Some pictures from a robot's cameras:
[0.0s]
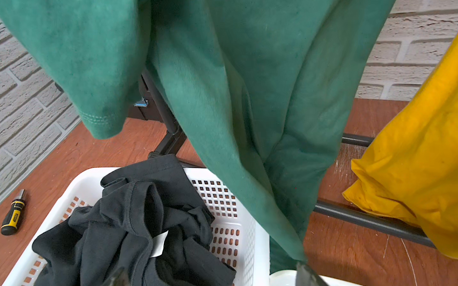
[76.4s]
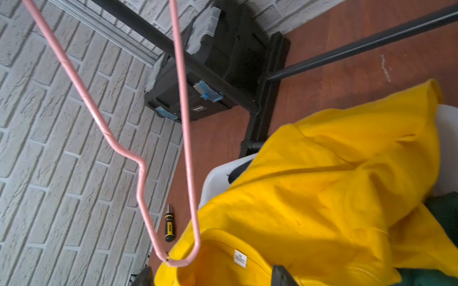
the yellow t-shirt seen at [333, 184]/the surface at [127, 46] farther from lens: the surface at [127, 46]
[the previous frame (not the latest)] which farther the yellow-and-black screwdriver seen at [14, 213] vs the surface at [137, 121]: the surface at [137, 121]
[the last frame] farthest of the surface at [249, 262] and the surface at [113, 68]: the surface at [113, 68]
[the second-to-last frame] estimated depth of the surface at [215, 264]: 28.8 cm
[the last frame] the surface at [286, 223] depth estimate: 21.0 cm
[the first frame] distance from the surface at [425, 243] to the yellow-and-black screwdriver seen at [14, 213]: 78.2 cm
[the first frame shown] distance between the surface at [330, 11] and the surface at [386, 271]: 33.1 cm
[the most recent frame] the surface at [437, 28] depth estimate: 32.2 cm
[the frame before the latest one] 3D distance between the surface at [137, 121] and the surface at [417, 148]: 62.3 cm
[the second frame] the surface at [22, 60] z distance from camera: 59.4 cm
